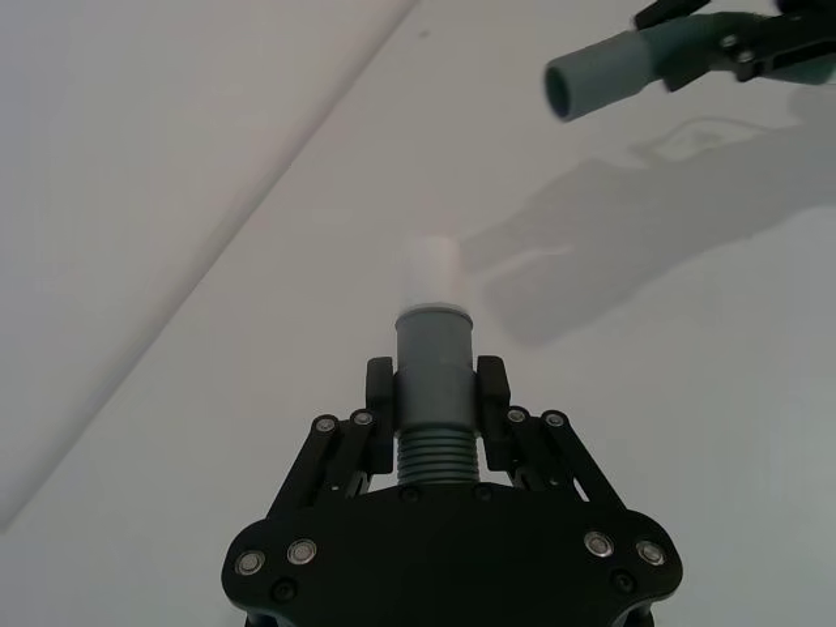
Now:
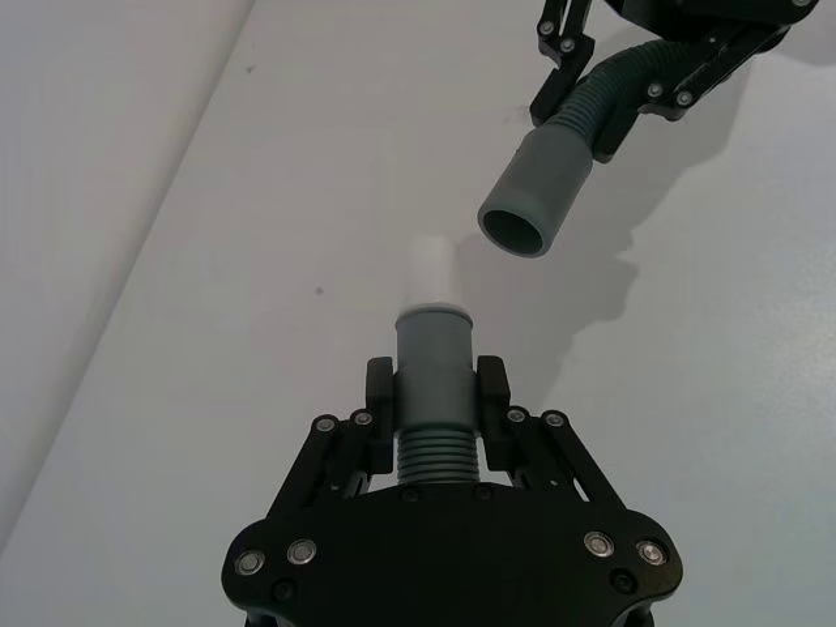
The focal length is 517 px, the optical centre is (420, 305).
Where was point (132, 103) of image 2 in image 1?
[309, 51]
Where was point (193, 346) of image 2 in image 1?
[313, 288]
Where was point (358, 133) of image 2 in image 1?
[516, 125]
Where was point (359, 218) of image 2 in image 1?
[500, 207]
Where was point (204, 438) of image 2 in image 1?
[305, 375]
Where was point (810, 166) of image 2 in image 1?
out of view
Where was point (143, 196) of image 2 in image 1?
[294, 139]
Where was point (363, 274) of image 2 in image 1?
[493, 262]
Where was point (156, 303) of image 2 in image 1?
[286, 240]
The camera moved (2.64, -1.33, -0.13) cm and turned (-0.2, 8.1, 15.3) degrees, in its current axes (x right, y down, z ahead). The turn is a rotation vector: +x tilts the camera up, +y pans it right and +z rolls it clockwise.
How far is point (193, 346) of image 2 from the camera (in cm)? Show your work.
Match in image 1: (313, 288)
Lens distortion: small
Without the rotation = (313, 288) rotated by (0.2, -8.1, -15.3) degrees = (234, 325)
Parallax in x = 234 - 193 = 41 px
Pixels from centre = 234 - 420 = -186 px
Depth = (focal length · move right - pixels from centre · move ahead) / parallax = (517 · 2.64 - (-186) · (-0.13)) / 41 = (1364.88 - 24.18) / 41 = 1340.7 / 41 = 32.7 cm
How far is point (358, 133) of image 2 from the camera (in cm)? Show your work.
Match in image 1: (516, 125)
Lens distortion: small
Without the rotation = (516, 125) rotated by (0.2, -8.1, -15.3) degrees = (392, 116)
Parallax in x = 392 - 358 = 34 px
Pixels from centre = 392 - 420 = -28 px
Depth = (focal length · move right - pixels from centre · move ahead) / parallax = (517 · 2.64 - (-28) · (-0.13)) / 34 = (1364.88 - 3.64) / 34 = 1361.24 / 34 = 40.0 cm
